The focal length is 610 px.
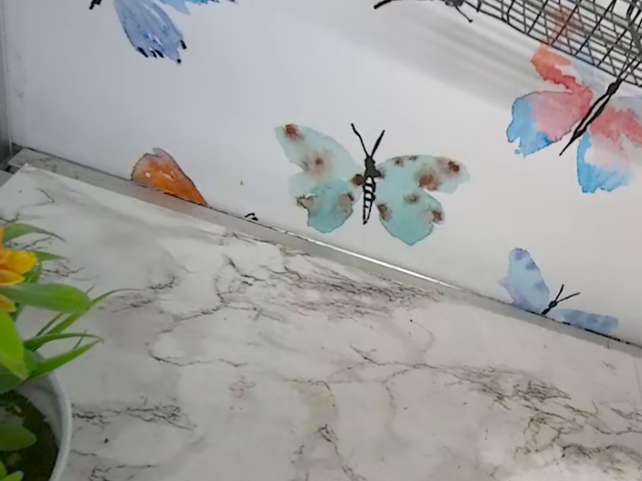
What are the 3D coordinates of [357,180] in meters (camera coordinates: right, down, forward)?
(0.034, -0.046, 0.531)

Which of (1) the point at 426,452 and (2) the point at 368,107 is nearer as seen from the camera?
(1) the point at 426,452

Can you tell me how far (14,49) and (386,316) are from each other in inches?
12.26

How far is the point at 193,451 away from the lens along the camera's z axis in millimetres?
400

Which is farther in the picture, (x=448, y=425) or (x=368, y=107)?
(x=368, y=107)

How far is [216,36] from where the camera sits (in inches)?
19.58

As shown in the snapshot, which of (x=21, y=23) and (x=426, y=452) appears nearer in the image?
(x=426, y=452)

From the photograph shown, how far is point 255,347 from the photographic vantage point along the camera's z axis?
18.06 inches

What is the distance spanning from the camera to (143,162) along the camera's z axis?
56.8cm

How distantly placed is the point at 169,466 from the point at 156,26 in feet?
0.93

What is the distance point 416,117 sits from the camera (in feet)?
1.60

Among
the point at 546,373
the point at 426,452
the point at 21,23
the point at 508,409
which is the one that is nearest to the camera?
the point at 426,452

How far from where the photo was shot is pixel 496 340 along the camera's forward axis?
0.50 m

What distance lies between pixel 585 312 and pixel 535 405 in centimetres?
13.4

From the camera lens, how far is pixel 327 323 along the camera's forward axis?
48.7 centimetres

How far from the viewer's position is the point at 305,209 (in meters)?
0.56

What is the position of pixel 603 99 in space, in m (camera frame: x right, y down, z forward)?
(0.212, -0.104, 0.439)

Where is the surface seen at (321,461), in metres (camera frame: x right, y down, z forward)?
(0.003, 0.129, 0.404)

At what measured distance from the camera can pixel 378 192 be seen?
53.2cm

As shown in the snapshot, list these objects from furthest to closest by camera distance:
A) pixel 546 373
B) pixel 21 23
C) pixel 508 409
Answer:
pixel 21 23
pixel 546 373
pixel 508 409

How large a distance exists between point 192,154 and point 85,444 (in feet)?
0.75

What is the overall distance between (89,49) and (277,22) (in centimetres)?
13.4

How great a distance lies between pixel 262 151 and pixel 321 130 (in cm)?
5.1
